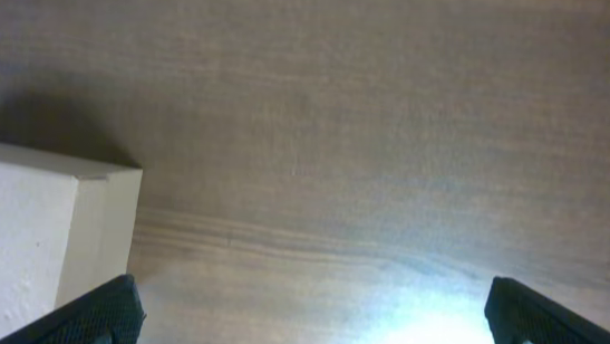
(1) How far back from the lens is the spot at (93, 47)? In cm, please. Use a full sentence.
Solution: From the lens, the spot at (93, 47) is about 35.9 cm away.
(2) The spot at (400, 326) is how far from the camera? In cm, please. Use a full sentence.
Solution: The distance between the lens and the spot at (400, 326) is 36.6 cm.
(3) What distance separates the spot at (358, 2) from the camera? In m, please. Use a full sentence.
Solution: The spot at (358, 2) appears at a camera distance of 0.350 m.
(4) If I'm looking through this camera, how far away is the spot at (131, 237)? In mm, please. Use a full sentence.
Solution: Seen from the camera, the spot at (131, 237) lies at a depth of 367 mm.
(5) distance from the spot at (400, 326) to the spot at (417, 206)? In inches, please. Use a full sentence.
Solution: From the spot at (400, 326) to the spot at (417, 206) it is 4.9 in.
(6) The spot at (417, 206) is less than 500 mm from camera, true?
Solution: Yes.
